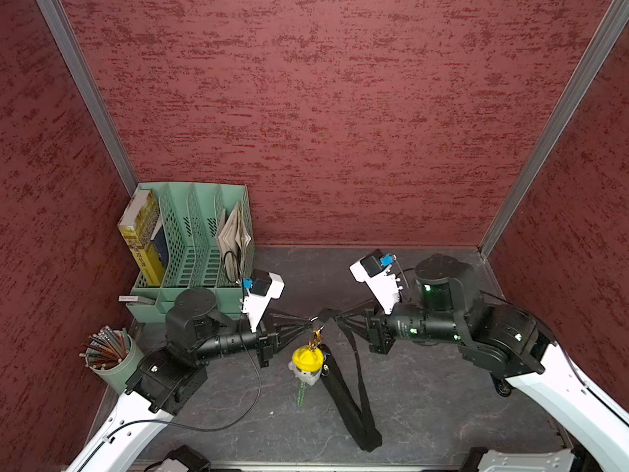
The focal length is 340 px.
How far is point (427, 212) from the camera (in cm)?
115.4
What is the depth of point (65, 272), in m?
0.78
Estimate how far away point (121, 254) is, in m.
1.01
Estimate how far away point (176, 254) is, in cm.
112.0
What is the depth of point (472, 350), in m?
0.42
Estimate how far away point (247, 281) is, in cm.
50.6
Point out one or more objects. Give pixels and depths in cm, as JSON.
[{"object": "white ruler stick", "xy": [125, 298], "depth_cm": 86.7}, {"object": "yellow book", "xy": [138, 222], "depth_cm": 93.4}, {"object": "papers and brown folder", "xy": [233, 238], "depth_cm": 94.1}, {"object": "pencils bundle in cup", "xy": [106, 348], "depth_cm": 82.7}]
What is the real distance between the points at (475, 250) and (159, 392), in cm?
117.4
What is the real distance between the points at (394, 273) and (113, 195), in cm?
86.4
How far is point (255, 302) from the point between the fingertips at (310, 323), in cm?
11.9
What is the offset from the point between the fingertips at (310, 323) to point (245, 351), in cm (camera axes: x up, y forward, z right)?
-3.9, -4.6, -10.5
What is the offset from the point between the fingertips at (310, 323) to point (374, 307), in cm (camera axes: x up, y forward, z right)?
3.4, -7.5, 9.5
